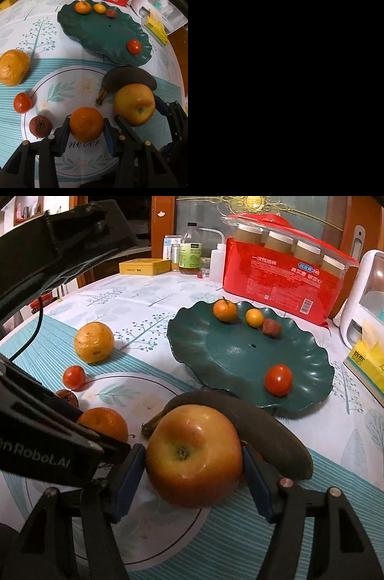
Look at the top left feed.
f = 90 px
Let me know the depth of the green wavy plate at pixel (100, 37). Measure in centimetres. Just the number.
15.5
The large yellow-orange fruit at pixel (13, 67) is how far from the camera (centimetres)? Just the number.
6.9
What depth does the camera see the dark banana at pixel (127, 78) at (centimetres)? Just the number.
13.2
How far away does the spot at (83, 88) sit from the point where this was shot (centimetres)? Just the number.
13.6
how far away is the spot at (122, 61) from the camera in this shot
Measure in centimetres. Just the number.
14.3
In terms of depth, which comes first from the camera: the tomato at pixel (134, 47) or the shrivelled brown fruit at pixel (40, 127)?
shrivelled brown fruit
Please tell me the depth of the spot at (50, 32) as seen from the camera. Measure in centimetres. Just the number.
12.9
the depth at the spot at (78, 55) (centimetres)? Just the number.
14.0
